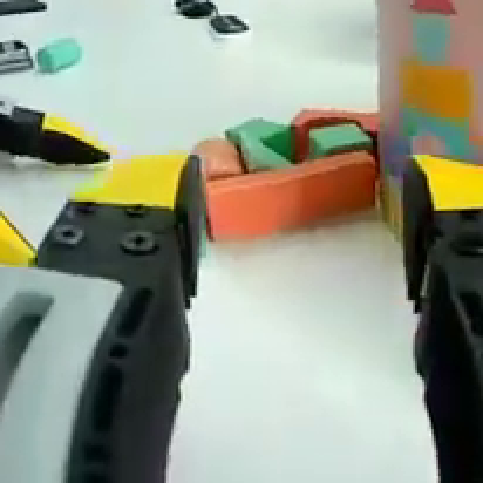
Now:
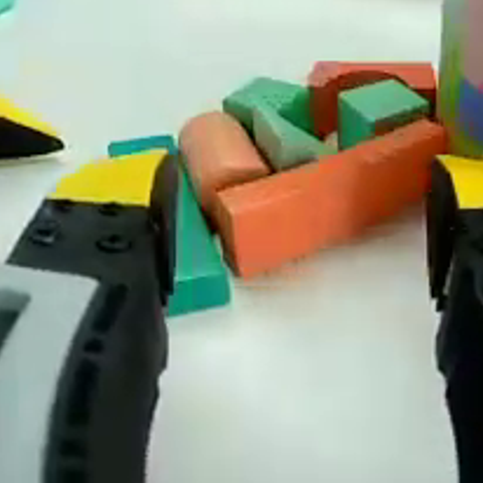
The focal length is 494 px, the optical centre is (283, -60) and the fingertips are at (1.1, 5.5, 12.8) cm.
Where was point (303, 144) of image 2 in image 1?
[272, 161]
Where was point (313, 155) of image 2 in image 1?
[274, 166]
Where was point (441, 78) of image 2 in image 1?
[380, 122]
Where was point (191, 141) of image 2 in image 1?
[200, 156]
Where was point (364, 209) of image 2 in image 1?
[311, 207]
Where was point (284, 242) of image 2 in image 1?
[250, 222]
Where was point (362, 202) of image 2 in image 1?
[309, 202]
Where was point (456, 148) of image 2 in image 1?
[382, 168]
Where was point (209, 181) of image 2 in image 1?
[205, 177]
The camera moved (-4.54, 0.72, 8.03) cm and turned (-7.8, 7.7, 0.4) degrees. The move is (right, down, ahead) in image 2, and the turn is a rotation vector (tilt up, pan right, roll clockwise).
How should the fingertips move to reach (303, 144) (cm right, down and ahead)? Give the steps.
Match in image 1: (272, 161)
Lens distortion: large, but it has little effect on this depth
Without the rotation = (272, 161) rotated by (7.8, -7.7, -0.4) degrees = (208, 87)
Disparity in x = 208 − 303 = -95 px
Pixels from centre = 208 − 283 = -75 px
Depth = (focal length × move right − pixels from centre × move ahead) / disparity = (494 × (-4.54) − (-75) × 8.03) / (-95) = (-2242.76 − (-602.25)) / (-95) = -1640.51 / (-95) = 17.3 cm
Right of the camera ≈ 0.7 cm
Down from the camera ≈ 7.6 cm
From the fingertips = (right, down, depth) − fingertips = (0.7, 7.6, 17.3) − (1.1, 5.5, 12.8) = (-0.4, 2.1, 4.5) cm
Is that point where the fingertips would close? no
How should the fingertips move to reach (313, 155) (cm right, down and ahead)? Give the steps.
Match in image 1: (274, 166)
Lens distortion: large, but it has little effect on this depth
Without the rotation = (274, 166) rotated by (7.8, -7.7, -0.4) degrees = (210, 91)
Disparity in x = 210 − 313 = -103 px
Pixels from centre = 210 − 283 = -73 px
Depth = (focal length × move right − pixels from centre × move ahead) / disparity = (494 × (-4.54) − (-73) × 8.03) / (-103) = (-2242.76 − (-586.19)) / (-103) = -1656.57 / (-103) = 16.1 cm
Right of the camera ≈ 1.0 cm
Down from the camera ≈ 7.5 cm
From the fingertips = (right, down, depth) − fingertips = (1.0, 7.5, 16.1) − (1.1, 5.5, 12.8) = (-0.1, 2.0, 3.3) cm
Is that point where the fingertips would close? no
